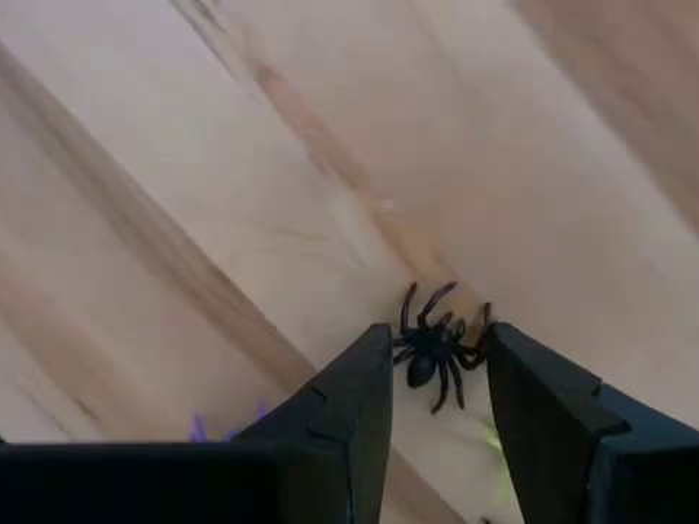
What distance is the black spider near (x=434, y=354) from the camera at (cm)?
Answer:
About 11.5 cm.
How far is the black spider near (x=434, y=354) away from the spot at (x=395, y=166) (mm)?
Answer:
Somewhere around 46 mm.
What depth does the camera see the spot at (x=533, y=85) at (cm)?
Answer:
I'd estimate 9.4 cm.
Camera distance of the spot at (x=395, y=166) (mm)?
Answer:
Approximately 106 mm.
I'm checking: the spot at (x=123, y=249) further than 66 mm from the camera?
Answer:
Yes.
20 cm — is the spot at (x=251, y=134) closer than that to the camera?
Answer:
Yes.
